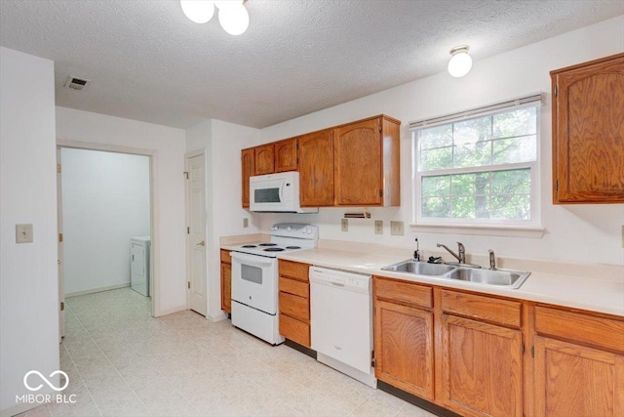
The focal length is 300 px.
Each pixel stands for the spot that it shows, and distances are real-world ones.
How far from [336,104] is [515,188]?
6.00 feet

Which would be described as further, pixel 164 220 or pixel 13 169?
pixel 164 220

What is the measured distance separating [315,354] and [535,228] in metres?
1.99

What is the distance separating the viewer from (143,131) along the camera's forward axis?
3.69 metres

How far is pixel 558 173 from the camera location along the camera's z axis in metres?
1.72

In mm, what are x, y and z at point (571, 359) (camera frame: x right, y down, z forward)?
(1264, 735, 1473)

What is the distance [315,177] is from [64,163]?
13.2 feet

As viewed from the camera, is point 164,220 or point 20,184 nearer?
point 20,184

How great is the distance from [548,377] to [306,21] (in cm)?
231

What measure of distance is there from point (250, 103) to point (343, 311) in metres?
2.19

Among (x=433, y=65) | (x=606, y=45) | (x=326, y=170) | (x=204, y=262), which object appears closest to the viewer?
(x=606, y=45)

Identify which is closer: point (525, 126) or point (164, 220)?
point (525, 126)

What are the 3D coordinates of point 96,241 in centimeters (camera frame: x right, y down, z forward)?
(-342, 52, 479)

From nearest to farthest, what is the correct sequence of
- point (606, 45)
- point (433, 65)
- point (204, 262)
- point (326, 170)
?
point (606, 45)
point (433, 65)
point (326, 170)
point (204, 262)

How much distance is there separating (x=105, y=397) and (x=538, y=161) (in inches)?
135

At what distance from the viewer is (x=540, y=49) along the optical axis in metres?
2.00

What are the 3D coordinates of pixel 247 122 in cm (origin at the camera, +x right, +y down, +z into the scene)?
(-81, -107, 379)

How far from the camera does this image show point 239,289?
3.26 m

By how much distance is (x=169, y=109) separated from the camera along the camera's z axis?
325 cm

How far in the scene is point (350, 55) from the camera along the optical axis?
7.07ft

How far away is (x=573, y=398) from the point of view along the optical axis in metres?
1.47

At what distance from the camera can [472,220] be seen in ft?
7.71

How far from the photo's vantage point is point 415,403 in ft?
6.72
